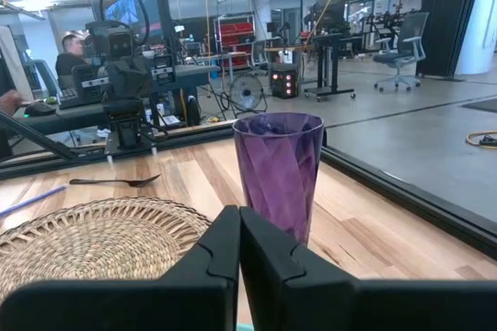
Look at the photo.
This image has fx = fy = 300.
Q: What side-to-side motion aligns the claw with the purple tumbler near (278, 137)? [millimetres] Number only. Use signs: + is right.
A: +50
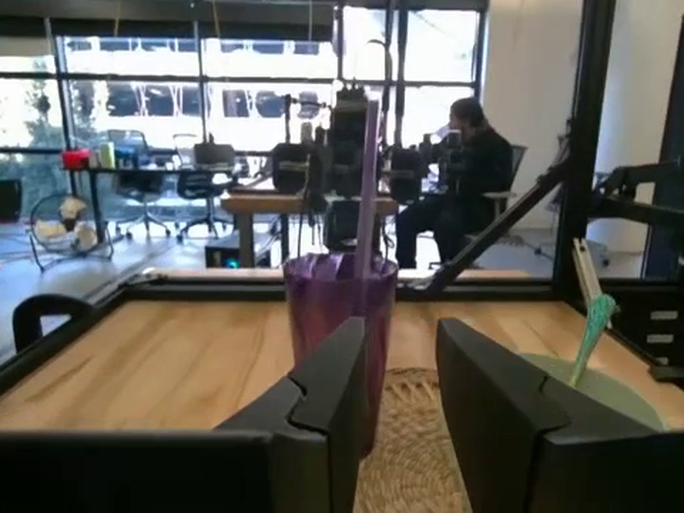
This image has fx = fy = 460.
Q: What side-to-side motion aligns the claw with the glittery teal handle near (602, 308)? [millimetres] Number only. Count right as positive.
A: +205
